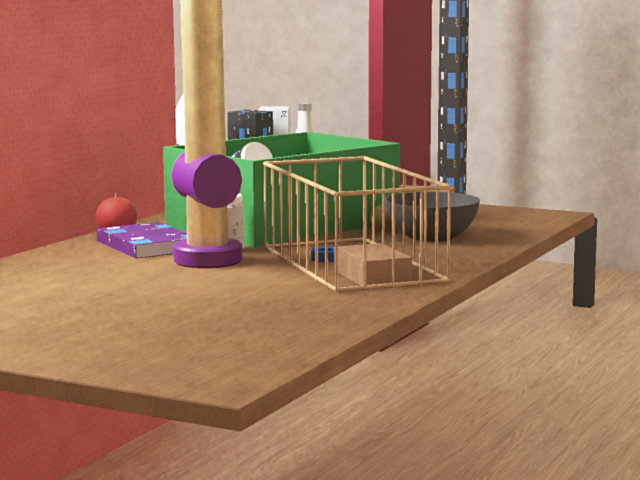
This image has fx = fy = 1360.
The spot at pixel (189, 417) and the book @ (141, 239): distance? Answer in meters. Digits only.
0.94
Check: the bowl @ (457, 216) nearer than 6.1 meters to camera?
yes
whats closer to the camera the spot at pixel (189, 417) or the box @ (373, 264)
spot at pixel (189, 417)
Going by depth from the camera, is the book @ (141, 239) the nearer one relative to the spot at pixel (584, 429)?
yes
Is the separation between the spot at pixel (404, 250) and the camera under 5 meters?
yes
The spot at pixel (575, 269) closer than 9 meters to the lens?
yes
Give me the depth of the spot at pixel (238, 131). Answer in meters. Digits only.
3.12
